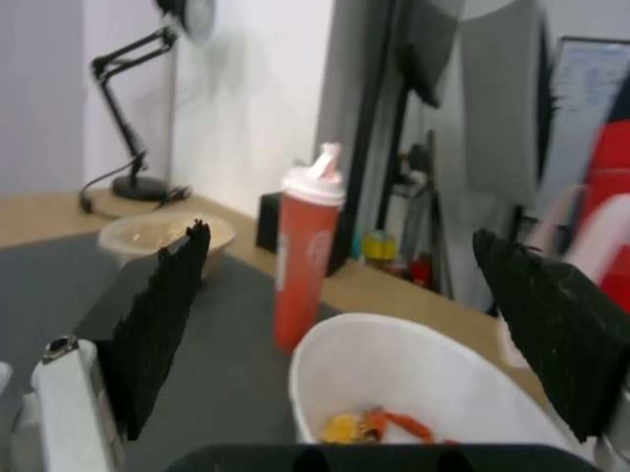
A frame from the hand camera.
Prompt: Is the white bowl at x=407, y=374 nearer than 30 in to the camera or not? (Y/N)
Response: Y

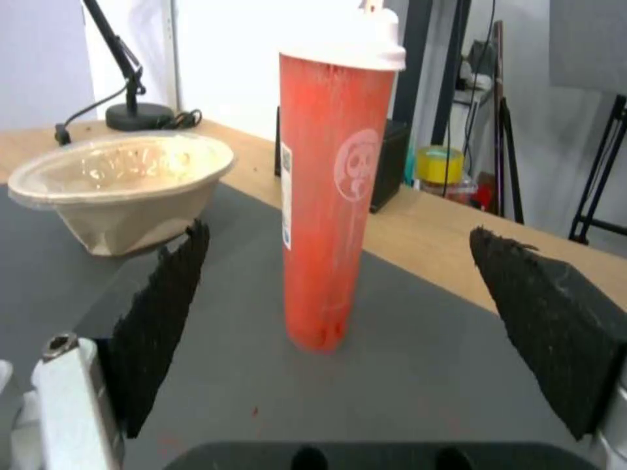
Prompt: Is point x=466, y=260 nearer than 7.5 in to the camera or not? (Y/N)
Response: N

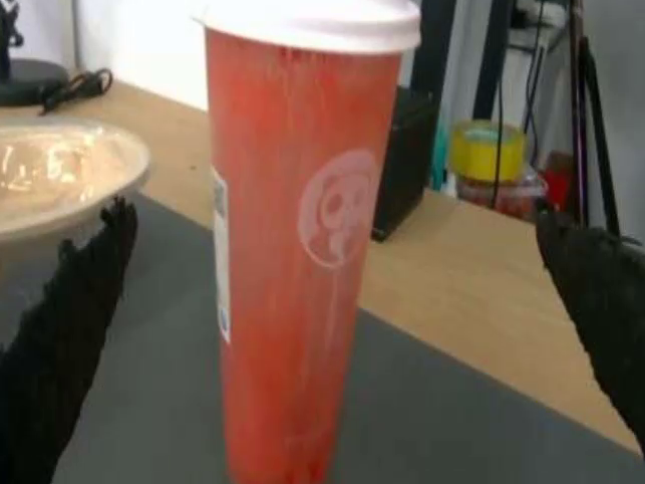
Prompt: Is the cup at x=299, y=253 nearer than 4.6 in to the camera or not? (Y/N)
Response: N

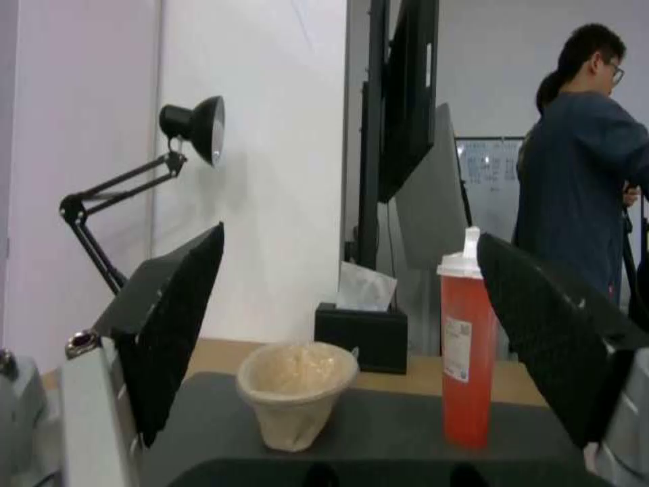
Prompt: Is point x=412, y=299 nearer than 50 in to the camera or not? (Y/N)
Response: N

